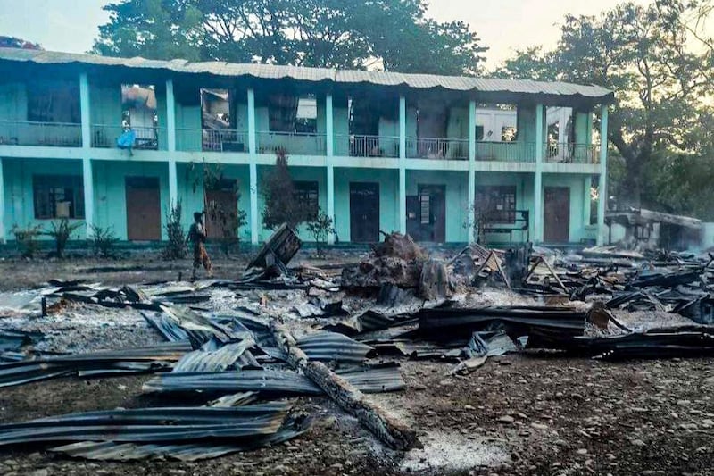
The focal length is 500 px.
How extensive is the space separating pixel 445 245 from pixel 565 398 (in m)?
15.9

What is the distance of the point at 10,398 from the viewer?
3734mm

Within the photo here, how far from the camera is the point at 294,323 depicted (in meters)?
6.63

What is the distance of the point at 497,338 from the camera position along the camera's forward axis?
525cm

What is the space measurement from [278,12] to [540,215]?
16.3 m

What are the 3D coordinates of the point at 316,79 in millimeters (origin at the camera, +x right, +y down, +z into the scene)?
(-1400, -5478, 17094)

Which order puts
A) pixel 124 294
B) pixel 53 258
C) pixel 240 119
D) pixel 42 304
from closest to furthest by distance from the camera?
pixel 42 304, pixel 124 294, pixel 53 258, pixel 240 119

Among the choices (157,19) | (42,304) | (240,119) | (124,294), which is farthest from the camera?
(157,19)

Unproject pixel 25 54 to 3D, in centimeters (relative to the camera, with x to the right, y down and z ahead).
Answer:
(-1052, -584, 1573)

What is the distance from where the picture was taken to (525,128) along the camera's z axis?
813 inches

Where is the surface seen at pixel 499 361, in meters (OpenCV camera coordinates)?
(1.36, 1.18, 4.73)

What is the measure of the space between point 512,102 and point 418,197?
529 cm

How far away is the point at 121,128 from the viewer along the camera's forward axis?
17406 mm

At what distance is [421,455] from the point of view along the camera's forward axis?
2.79 m

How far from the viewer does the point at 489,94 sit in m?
18.8

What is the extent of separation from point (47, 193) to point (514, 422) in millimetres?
18836

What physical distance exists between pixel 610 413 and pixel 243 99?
17466 millimetres

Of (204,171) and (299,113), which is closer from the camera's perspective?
(204,171)

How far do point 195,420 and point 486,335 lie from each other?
3.26 m

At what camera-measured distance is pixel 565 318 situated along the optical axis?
207 inches

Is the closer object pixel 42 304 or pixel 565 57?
pixel 42 304

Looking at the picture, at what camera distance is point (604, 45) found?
23.9m

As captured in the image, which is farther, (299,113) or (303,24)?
(303,24)
